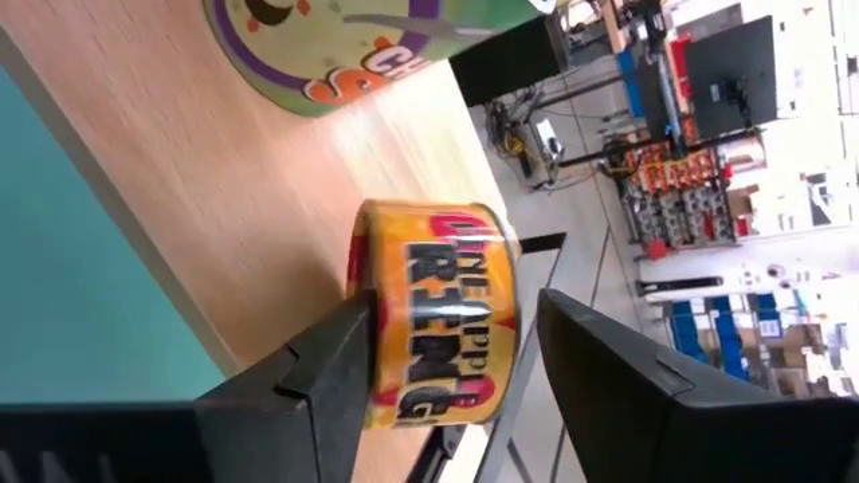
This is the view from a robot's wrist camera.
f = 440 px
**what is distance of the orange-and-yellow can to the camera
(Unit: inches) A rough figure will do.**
4 inches

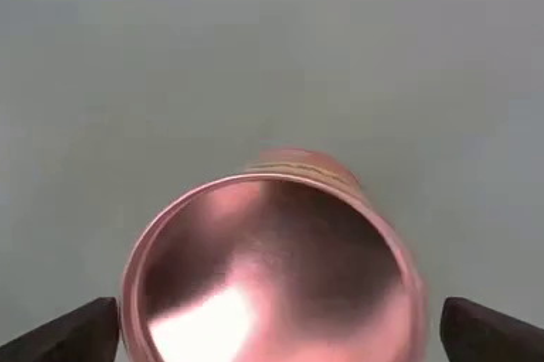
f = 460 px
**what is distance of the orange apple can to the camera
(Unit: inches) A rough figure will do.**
4 inches

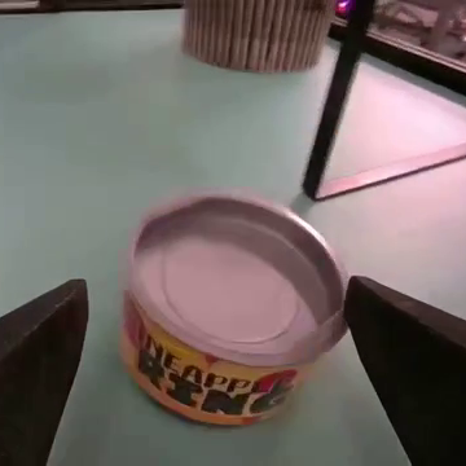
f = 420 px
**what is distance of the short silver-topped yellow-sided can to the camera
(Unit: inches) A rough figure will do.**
5 inches

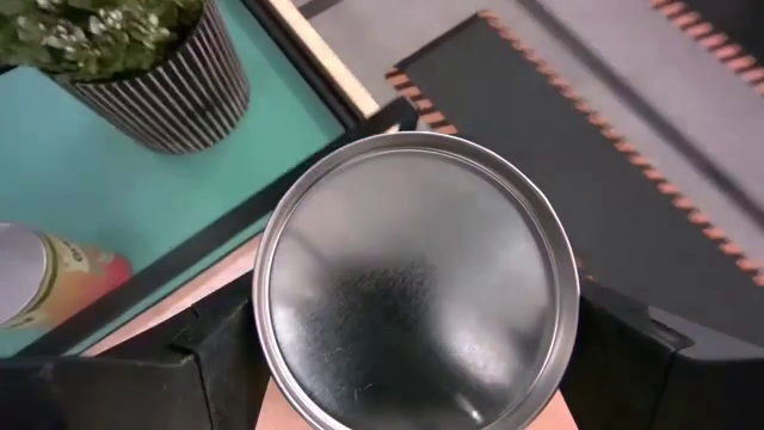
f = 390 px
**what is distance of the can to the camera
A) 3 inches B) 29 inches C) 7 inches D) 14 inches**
A)

